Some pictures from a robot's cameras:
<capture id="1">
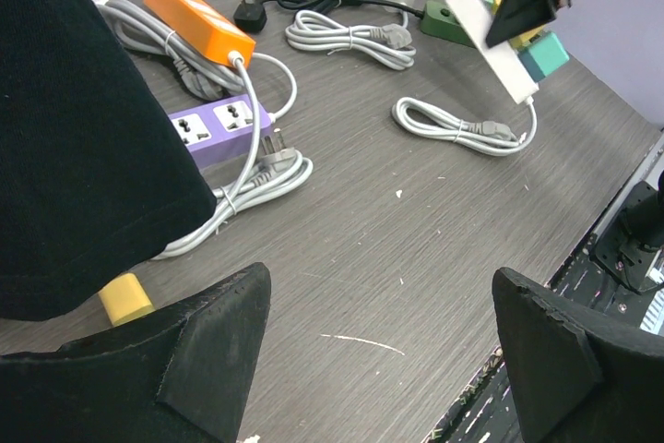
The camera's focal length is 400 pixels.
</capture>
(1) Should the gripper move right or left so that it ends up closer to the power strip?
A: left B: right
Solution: A
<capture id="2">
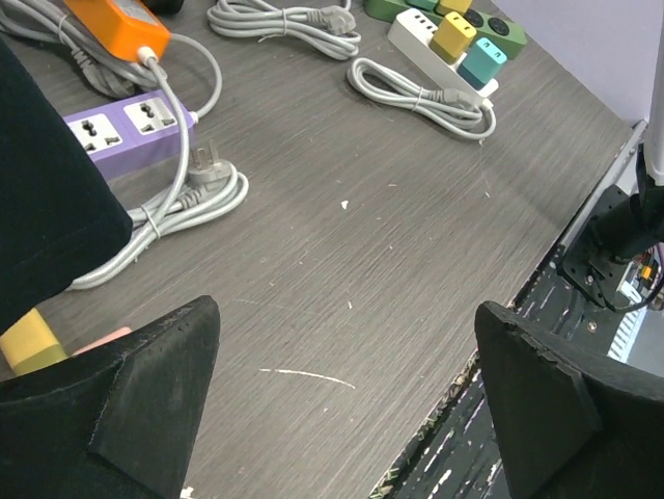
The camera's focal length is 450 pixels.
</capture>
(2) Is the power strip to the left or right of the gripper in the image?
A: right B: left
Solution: B
